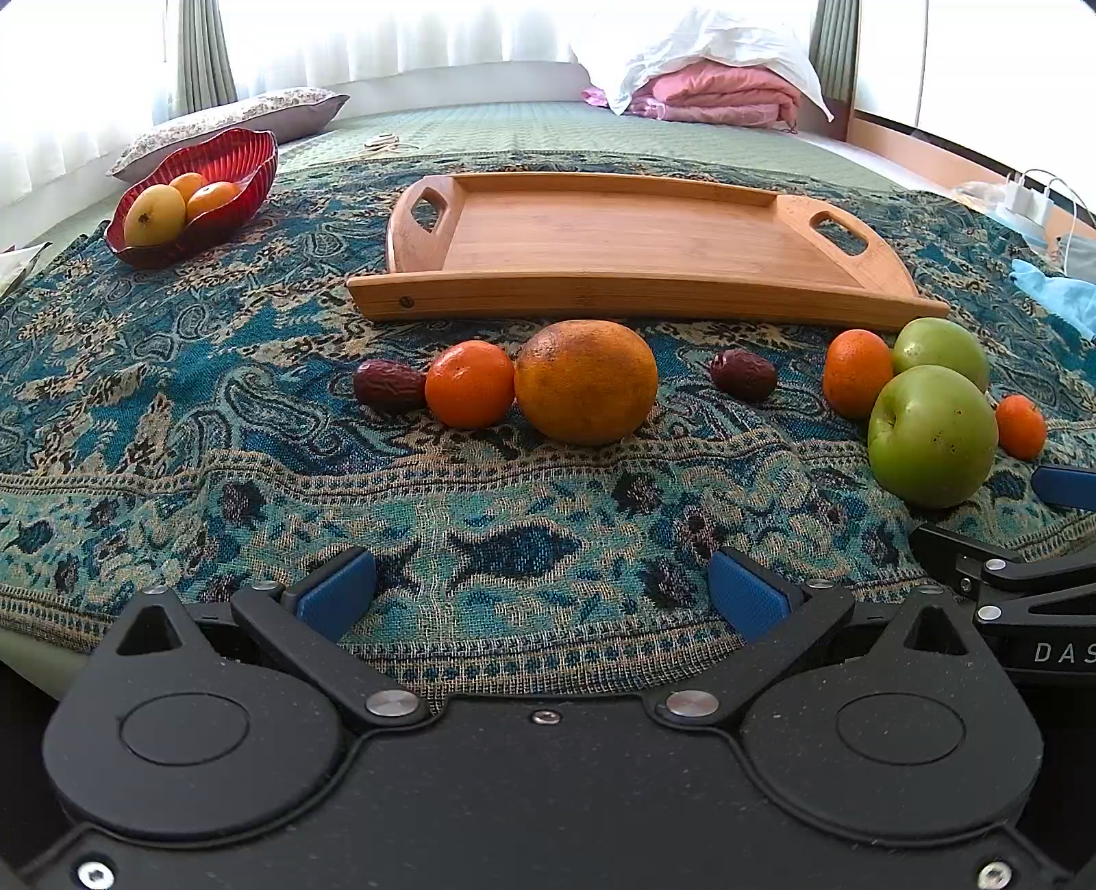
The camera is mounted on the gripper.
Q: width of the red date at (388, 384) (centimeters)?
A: 2.0 cm wide.
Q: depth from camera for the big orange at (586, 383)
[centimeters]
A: Close to 16.7 cm.
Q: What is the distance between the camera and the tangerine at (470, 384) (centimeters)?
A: 18.5 cm from the camera.
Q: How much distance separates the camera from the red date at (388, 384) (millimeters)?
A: I'd say 193 mm.
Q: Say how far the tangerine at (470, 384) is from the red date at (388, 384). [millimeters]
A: Estimated: 35 mm.
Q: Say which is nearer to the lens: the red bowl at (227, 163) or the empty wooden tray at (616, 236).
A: The empty wooden tray sits closer.
